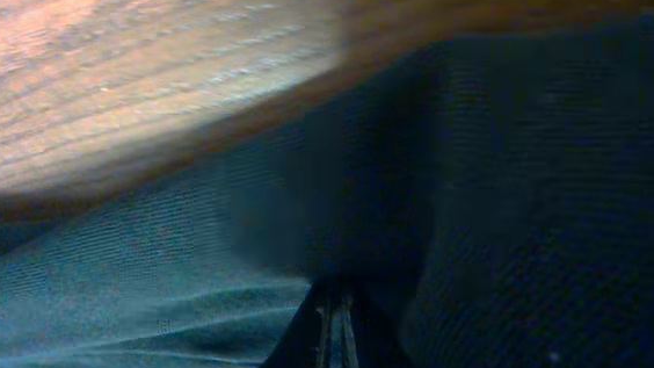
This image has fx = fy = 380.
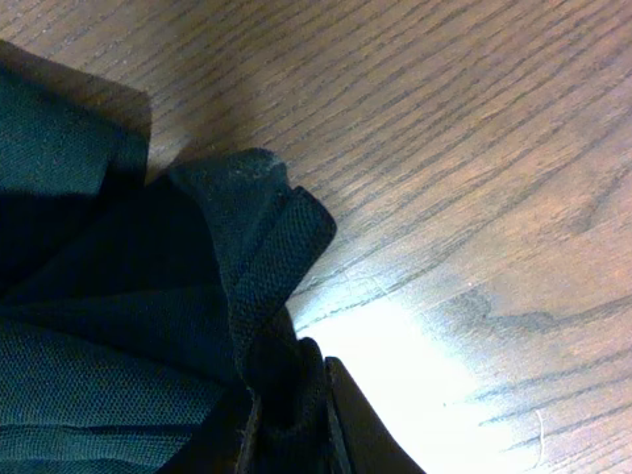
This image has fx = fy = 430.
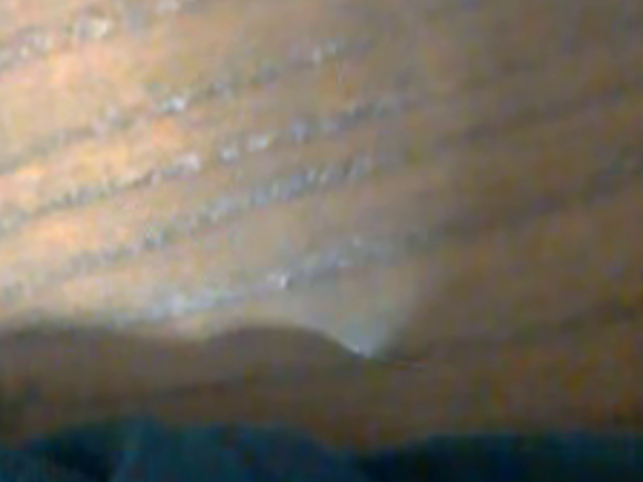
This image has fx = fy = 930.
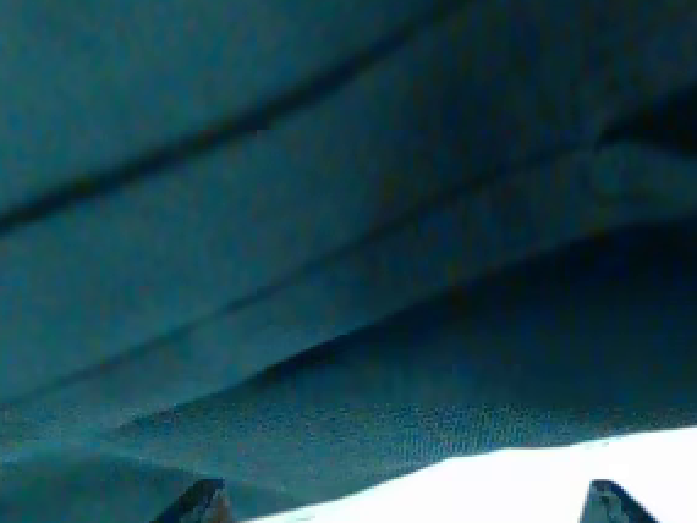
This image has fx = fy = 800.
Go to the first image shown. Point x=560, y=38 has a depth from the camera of 2 in.
